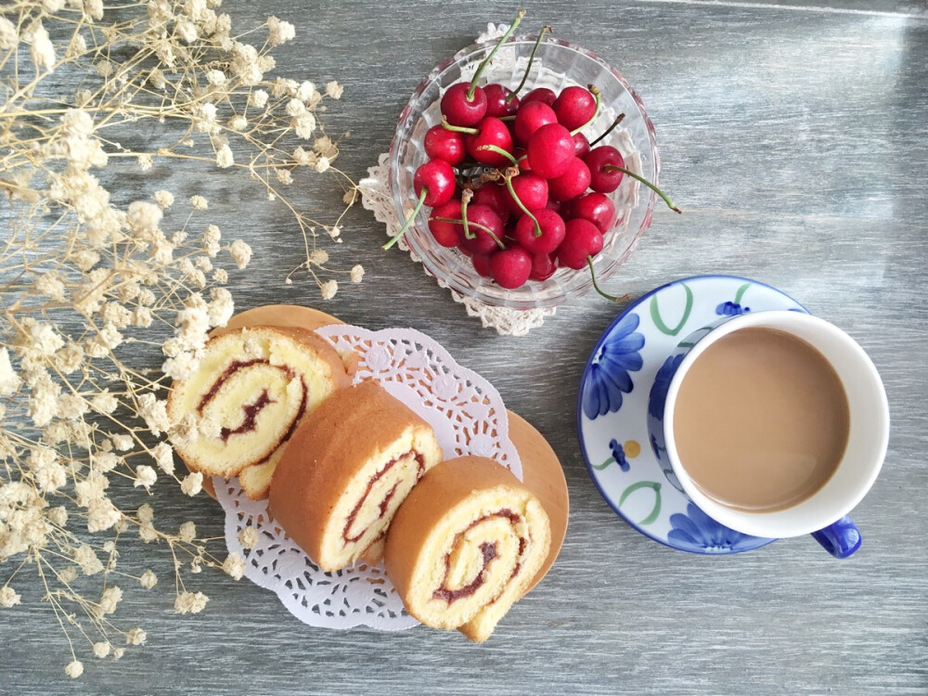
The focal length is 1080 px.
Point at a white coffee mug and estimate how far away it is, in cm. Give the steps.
Location: (856, 448)
Endpoints: (770, 313), (835, 554)
Size in pixels = √((835 − 770)² + (554 − 313)²) = 250 px
True size ≈ 11.9 cm
Depth = focal length × true size ÷ size in pixels = 1080 × 11.9 ÷ 250 = 51.4 cm
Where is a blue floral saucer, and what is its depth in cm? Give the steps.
Location: (641, 387)
Endpoints: (641, 532), (675, 281)
Size in pixels = √((675 − 641)² + (532 − 281)²) = 253 px
True size ≈ 13.5 cm
Depth = focal length × true size ÷ size in pixels = 1080 × 13.5 ÷ 253 = 57.6 cm
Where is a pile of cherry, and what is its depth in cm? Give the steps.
Location: (519, 179)
Endpoints: (455, 84), (608, 296)
Size in pixels = √((608 − 455)² + (296 − 84)²) = 261 px
True size ≈ 12.8 cm
Depth = focal length × true size ÷ size in pixels = 1080 × 12.8 ÷ 261 = 53.0 cm
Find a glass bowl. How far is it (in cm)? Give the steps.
Location: (555, 77)
Endpoints: (427, 270), (618, 71)
Size in pixels = √((618 − 427)² + (270 − 71)²) = 276 px
True size ≈ 14.3 cm
Depth = focal length × true size ÷ size in pixels = 1080 × 14.3 ÷ 276 = 56.0 cm
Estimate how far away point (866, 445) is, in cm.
52.3
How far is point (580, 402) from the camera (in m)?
0.575
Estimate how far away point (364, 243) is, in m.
0.586
